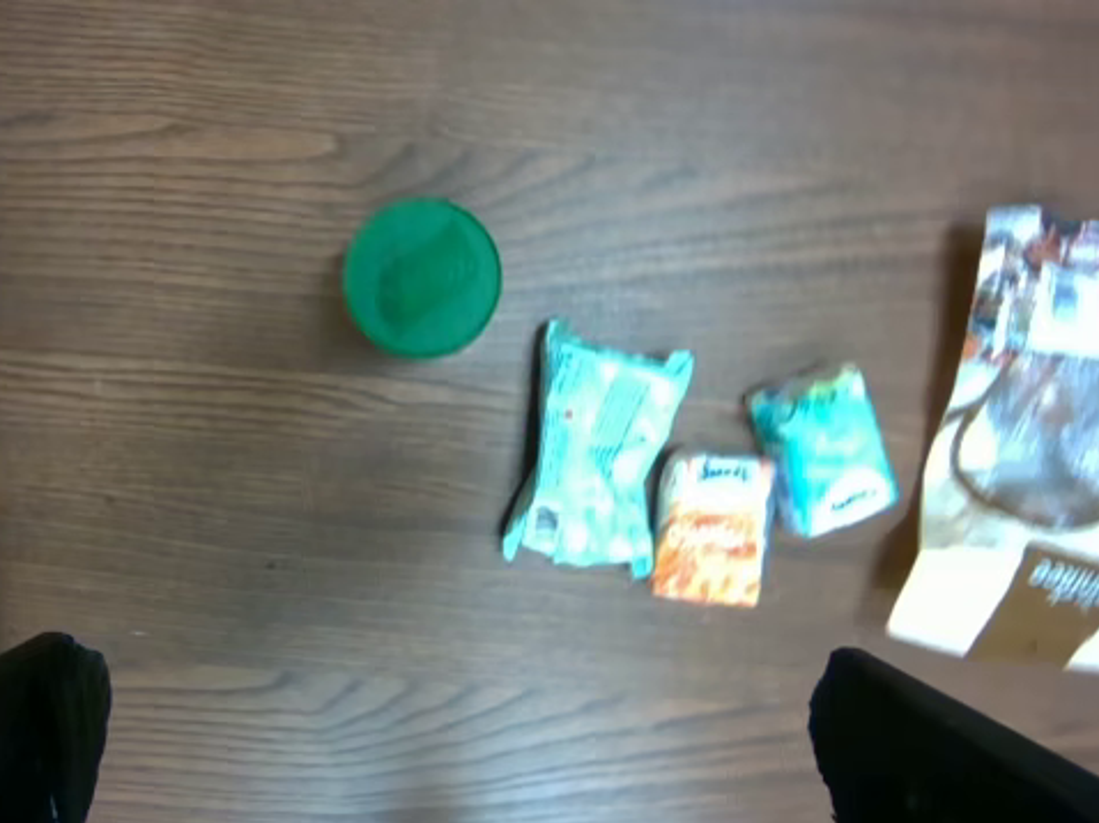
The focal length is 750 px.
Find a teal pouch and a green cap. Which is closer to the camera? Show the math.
Teal pouch: at (615, 391), depth: about 36.0 cm
Green cap: at (419, 256), depth: about 30.0 cm
Depths: 30.0 < 36.0
Closer to the camera: green cap
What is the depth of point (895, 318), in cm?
39.3
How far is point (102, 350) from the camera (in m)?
0.39
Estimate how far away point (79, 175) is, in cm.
38.2
